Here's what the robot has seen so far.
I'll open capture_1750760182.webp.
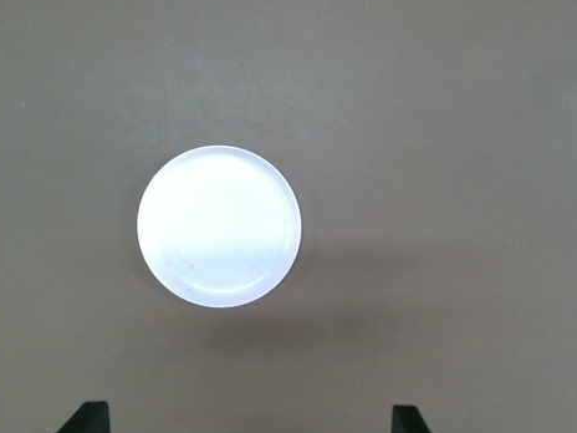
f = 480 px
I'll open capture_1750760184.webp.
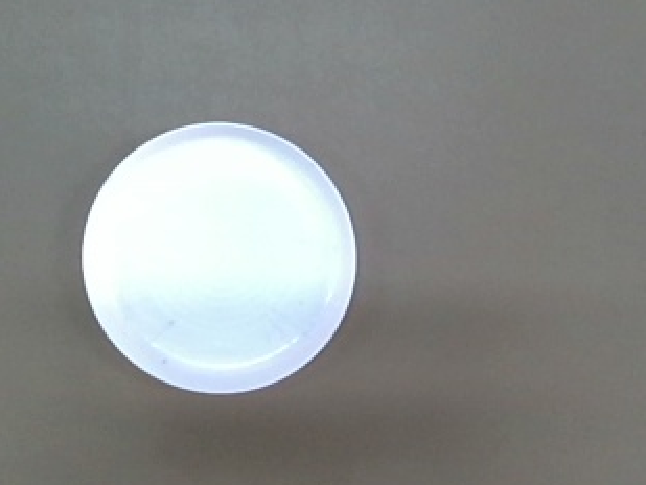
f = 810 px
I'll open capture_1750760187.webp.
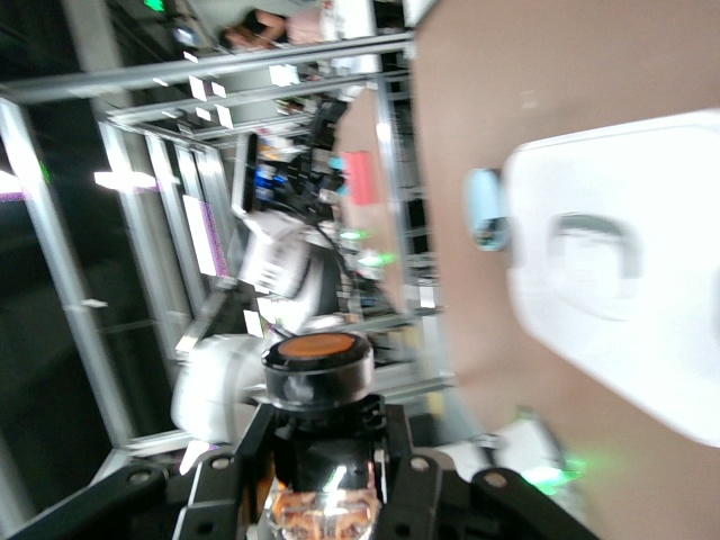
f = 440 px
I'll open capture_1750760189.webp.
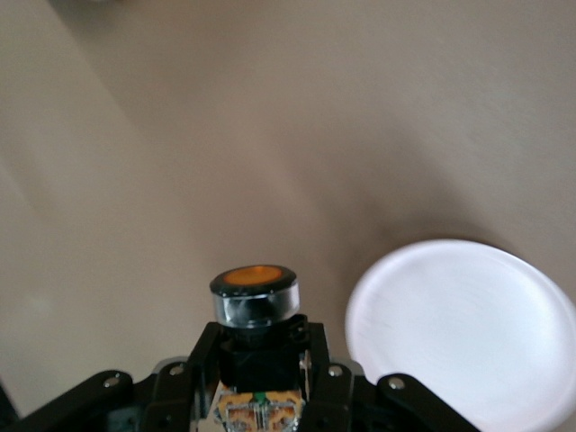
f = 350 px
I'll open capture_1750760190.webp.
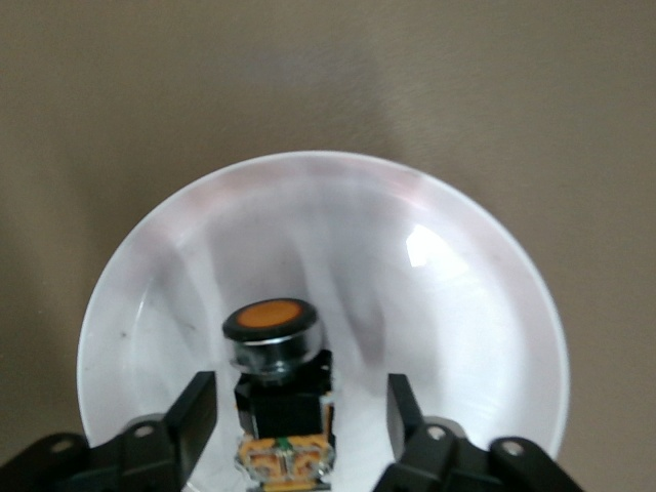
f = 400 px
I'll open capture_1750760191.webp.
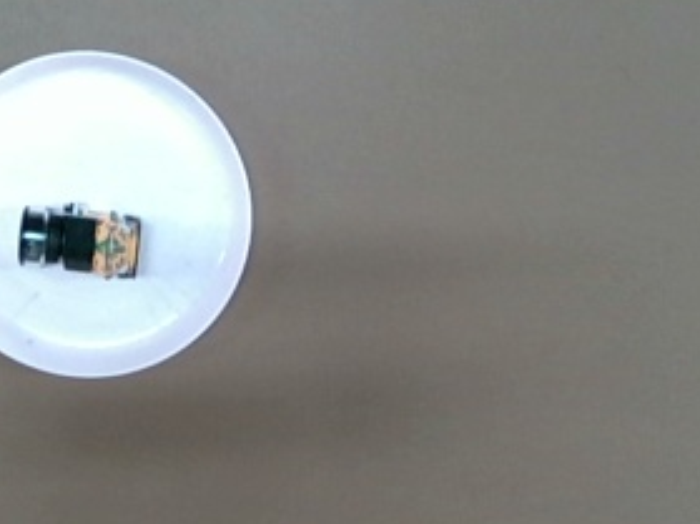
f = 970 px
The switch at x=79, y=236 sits 20.5in from the camera.
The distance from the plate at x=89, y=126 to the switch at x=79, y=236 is 2.6in.
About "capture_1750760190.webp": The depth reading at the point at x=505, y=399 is 6.4in.
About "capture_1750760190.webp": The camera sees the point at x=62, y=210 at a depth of 6.3in.
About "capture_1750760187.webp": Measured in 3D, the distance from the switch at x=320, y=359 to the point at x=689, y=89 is 20.1in.
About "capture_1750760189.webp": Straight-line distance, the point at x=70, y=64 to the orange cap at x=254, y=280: 18.6in.
